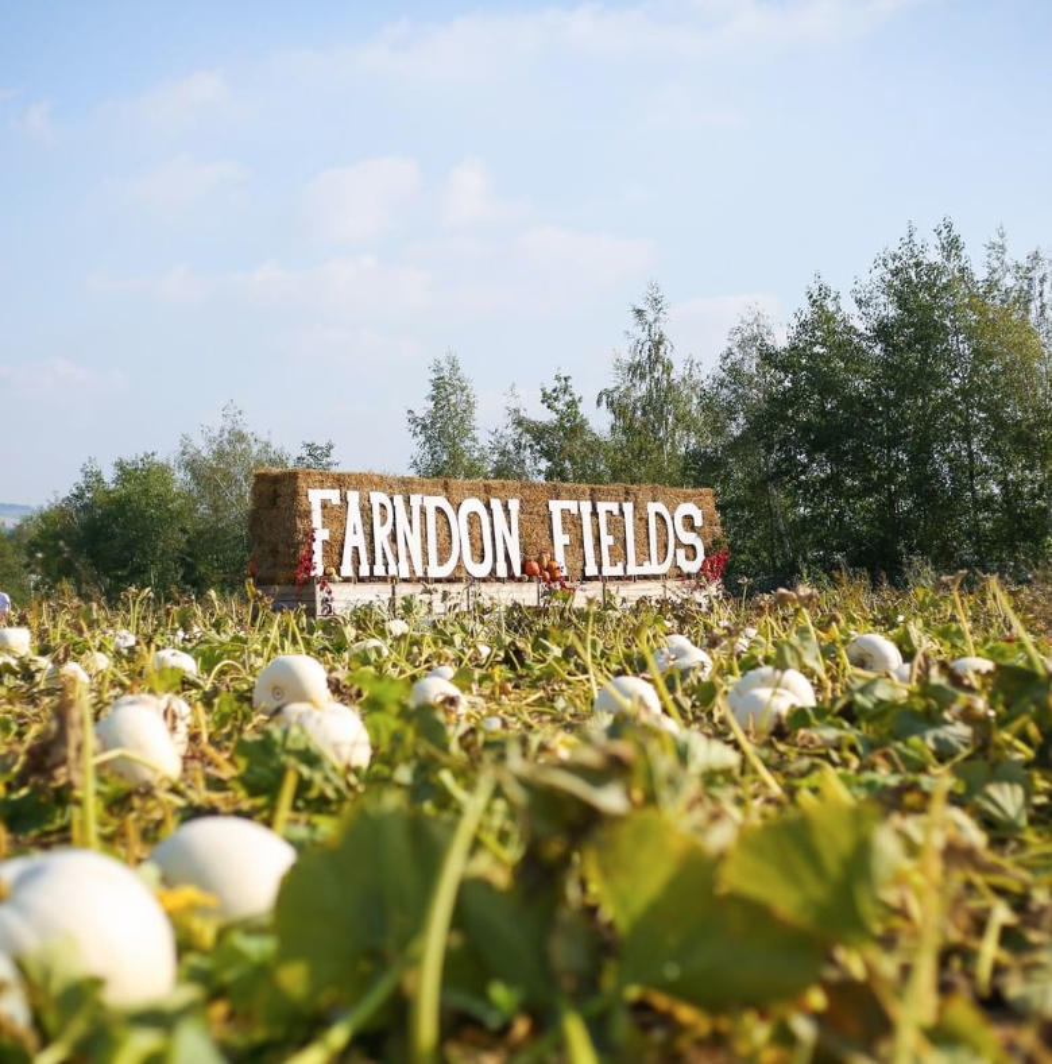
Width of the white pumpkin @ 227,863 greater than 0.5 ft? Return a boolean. true
